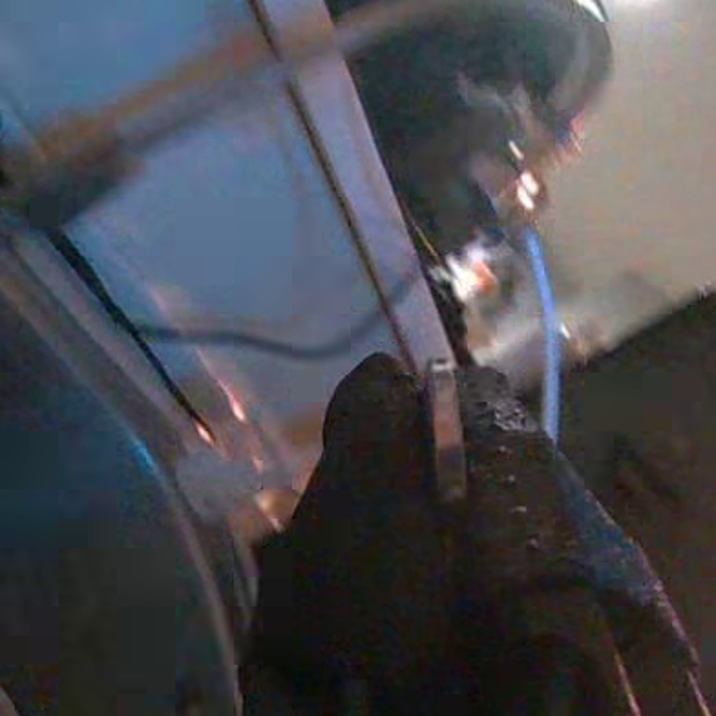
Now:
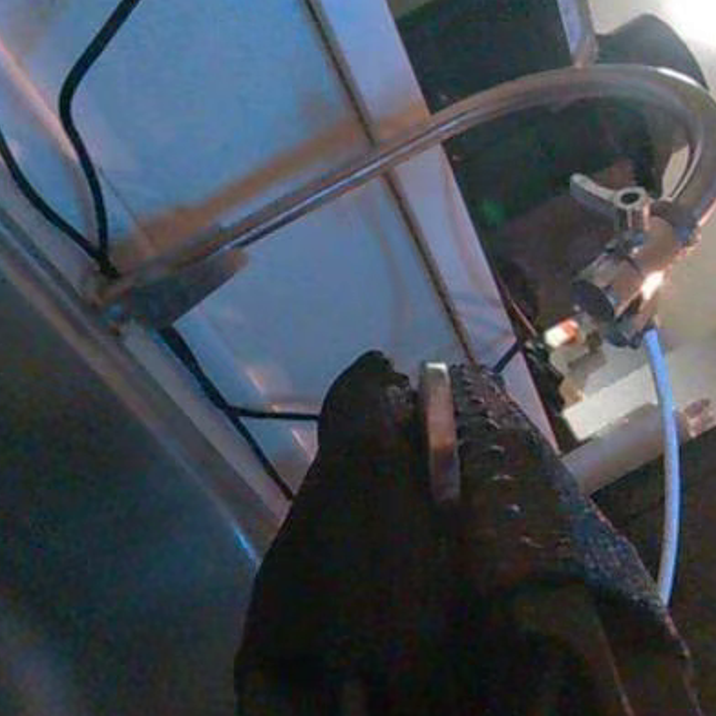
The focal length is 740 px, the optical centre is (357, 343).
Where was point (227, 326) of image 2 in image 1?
[127, 240]
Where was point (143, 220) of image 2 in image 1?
[33, 122]
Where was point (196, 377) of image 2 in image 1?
[96, 294]
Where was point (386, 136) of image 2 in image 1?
[288, 47]
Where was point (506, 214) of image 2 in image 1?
[412, 140]
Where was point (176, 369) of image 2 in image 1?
[74, 285]
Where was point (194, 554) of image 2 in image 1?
[95, 469]
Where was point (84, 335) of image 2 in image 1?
out of view
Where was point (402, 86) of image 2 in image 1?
out of view
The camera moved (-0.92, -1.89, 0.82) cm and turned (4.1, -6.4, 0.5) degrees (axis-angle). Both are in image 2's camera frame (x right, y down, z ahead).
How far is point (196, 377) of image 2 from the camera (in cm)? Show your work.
Same point in image 1: (96, 294)
Lens distortion: small
Without the rotation = (96, 294) rotated by (-4.1, 6.4, -0.5) degrees = (186, 350)
Parallax in y = 350 - 377 = -27 px
Pixels from centre = 350 - 343 = 7 px
Depth = (focal length * move down - pixels from centre * move ahead) / parallax = (740 * (-1.89) - 7 * 0.82) / (-27) = (-1398.6 - 5.74) / (-27) = -1404.34 / (-27) = 52.0 cm
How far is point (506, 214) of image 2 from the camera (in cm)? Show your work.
Same point in image 1: (412, 140)
Lens distortion: small
Without the rotation = (412, 140) rotated by (-4.1, 6.4, -0.5) degrees = (493, 193)
Parallax in y = 193 - 214 = -21 px
Pixels from centre = 193 - 343 = -150 px
Depth = (focal length * move down - pixels from centre * move ahead) / parallax = (740 * (-1.89) - (-150) * 0.82) / (-21) = (-1398.6 - (-123)) / (-21) = -1275.6 / (-21) = 60.7 cm
